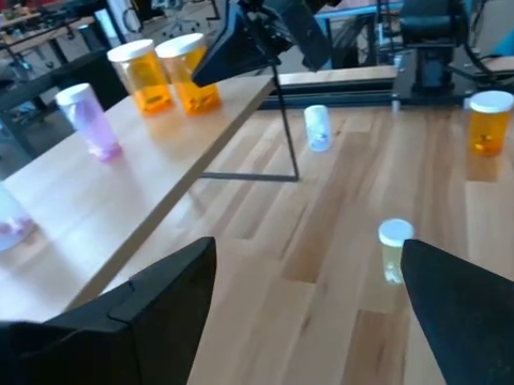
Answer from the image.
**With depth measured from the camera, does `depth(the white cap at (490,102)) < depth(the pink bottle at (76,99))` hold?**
No.

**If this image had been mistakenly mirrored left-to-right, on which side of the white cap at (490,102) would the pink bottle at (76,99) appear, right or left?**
Right.

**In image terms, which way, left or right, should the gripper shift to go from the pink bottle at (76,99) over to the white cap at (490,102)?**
Right.

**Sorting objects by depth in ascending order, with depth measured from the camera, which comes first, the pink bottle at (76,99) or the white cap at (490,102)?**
The pink bottle.

